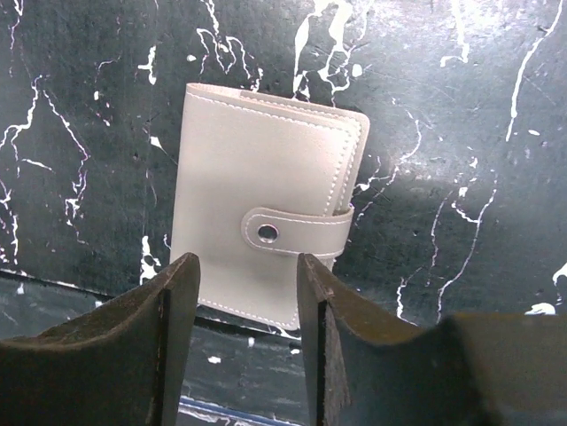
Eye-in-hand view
The forward offset of the wallet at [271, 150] from the gripper's fingertips along the gripper's pointing direction is 4.2 centimetres.
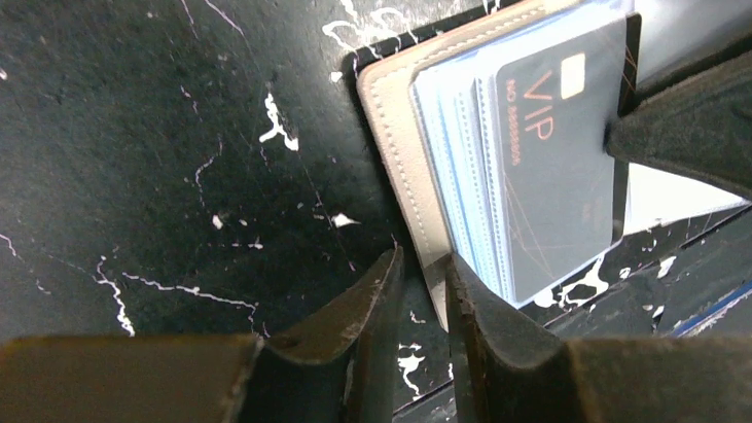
The forward offset of the dark VIP card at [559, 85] from the gripper's fingertips along the gripper's pointing direction is 3.2 centimetres.
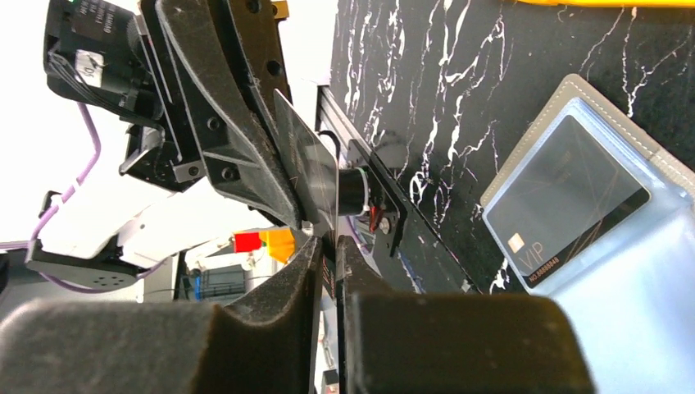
The forward offset of the thin credit card at [575, 189] from the gripper's fingertips along the gripper's pointing direction is 3.0 centimetres.
